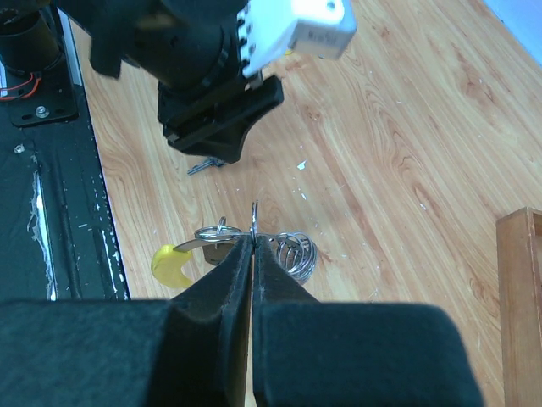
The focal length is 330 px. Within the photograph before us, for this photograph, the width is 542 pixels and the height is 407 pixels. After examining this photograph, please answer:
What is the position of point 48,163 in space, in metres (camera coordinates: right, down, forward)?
(-0.247, -0.043, 0.367)

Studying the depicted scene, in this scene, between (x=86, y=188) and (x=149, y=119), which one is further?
(x=149, y=119)

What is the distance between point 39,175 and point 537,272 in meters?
0.544

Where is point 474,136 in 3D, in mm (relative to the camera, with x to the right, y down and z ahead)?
(298, -93, 472)

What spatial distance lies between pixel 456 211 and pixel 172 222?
34.8 cm

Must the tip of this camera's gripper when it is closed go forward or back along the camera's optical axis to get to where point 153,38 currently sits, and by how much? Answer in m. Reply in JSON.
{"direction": "forward", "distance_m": 0.041}

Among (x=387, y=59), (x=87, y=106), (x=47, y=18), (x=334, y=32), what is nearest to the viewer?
(x=334, y=32)

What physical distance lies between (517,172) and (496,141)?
53 mm

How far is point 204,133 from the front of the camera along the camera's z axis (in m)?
0.255

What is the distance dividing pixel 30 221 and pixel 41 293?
0.254ft

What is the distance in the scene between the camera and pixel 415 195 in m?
0.417

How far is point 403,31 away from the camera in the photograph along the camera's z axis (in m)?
0.547

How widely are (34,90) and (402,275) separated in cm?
48.7

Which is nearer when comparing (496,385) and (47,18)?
(496,385)

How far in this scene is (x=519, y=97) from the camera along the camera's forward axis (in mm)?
519

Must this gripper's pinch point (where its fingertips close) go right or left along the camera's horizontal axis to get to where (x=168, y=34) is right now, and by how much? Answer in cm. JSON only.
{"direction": "left", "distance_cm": 5.2}

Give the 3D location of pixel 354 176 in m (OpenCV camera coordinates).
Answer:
(0.108, -0.031, 0.416)

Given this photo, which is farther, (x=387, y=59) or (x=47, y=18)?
(x=387, y=59)

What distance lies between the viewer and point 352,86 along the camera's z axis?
480 millimetres

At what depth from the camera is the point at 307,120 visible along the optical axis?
44.2cm

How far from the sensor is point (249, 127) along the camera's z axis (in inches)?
10.45

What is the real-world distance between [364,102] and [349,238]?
0.689 feet

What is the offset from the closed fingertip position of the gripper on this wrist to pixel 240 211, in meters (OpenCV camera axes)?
(-0.026, -0.008, 0.227)

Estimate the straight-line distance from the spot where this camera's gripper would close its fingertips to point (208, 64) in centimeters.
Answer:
13.7

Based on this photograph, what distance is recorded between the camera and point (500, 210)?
1.392ft

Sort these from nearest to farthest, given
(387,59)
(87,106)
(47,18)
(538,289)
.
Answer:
(538,289)
(87,106)
(47,18)
(387,59)

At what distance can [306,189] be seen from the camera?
15.72 inches
